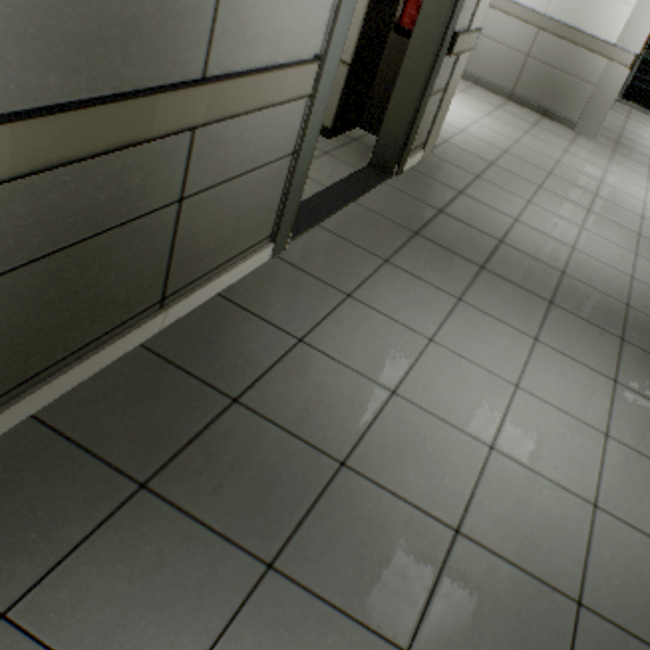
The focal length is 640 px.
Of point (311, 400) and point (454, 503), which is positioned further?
point (311, 400)

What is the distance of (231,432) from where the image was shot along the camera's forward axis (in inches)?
101

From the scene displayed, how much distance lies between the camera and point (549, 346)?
11.6ft

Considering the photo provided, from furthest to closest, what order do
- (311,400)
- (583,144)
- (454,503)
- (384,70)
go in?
(583,144) → (384,70) → (311,400) → (454,503)

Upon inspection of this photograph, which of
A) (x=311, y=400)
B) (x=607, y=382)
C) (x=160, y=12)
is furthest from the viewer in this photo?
(x=607, y=382)

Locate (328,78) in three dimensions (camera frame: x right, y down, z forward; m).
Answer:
(0.03, -1.18, 2.96)

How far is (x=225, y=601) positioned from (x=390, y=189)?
3.22 metres

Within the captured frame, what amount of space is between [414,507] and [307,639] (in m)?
0.63

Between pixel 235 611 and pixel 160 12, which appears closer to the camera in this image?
pixel 160 12

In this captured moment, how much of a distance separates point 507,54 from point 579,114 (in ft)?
3.93

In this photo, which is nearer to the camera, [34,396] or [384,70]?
[34,396]

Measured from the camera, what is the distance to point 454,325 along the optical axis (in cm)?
348

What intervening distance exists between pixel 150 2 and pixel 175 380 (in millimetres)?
1430

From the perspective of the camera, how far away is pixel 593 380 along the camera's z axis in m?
3.40

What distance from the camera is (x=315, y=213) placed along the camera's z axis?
3.99 metres

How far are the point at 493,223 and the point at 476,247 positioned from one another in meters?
0.51

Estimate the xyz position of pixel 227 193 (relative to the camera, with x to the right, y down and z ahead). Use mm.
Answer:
(-399, -577, 2798)

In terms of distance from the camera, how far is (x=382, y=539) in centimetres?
235

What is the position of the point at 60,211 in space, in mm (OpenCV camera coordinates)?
(-760, -350, 2018)

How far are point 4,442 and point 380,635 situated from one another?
1.35 m

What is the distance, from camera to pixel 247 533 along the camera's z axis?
227 centimetres

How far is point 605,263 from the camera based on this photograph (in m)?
4.64

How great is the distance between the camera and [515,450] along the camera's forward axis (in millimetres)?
2845
